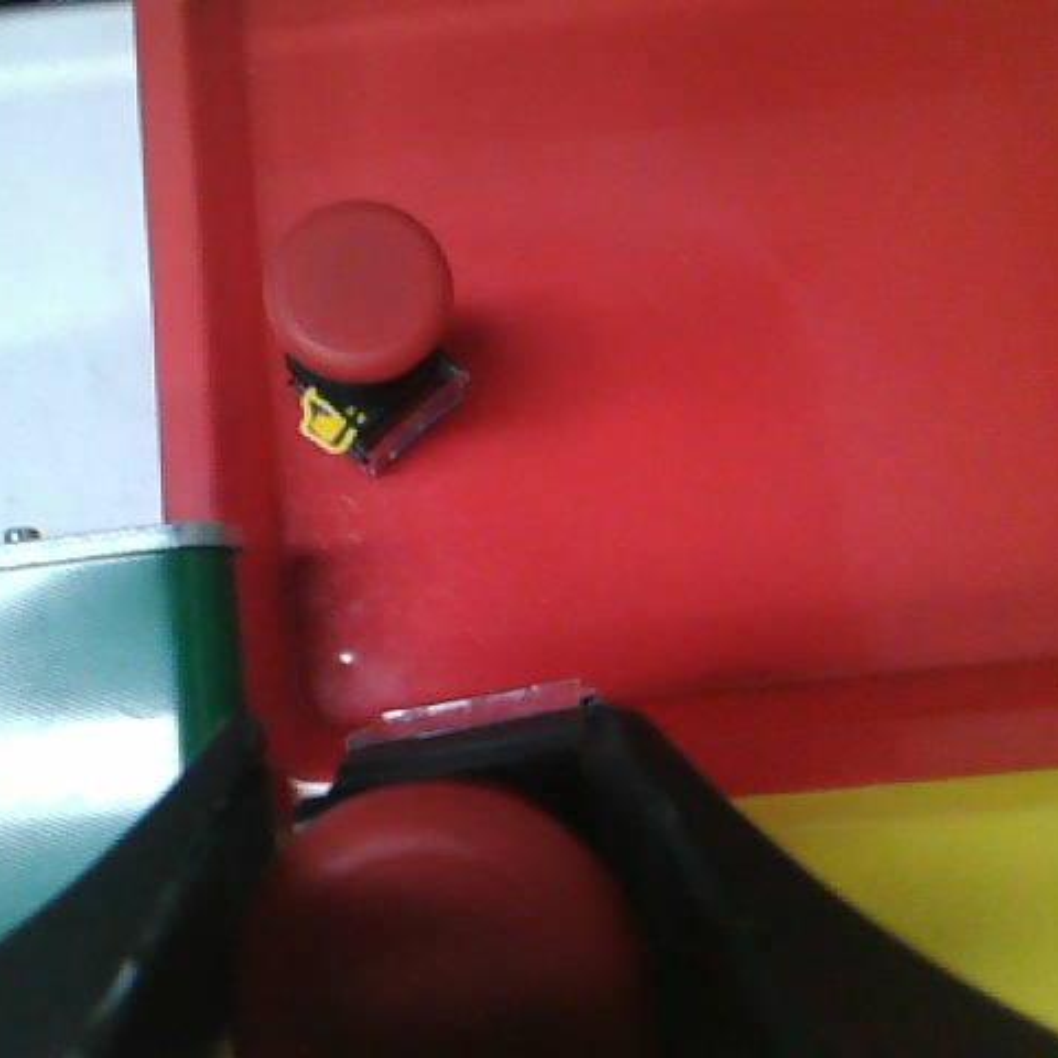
Question: How far back from the lens is the red button seen at (x=355, y=276)?
Options: 0.107 metres | 0.226 metres
Answer: 0.226 metres

Question: Does the width of the red button seen at (x=355, y=276) exceed 0.07 metres?
Options: Yes | No
Answer: No

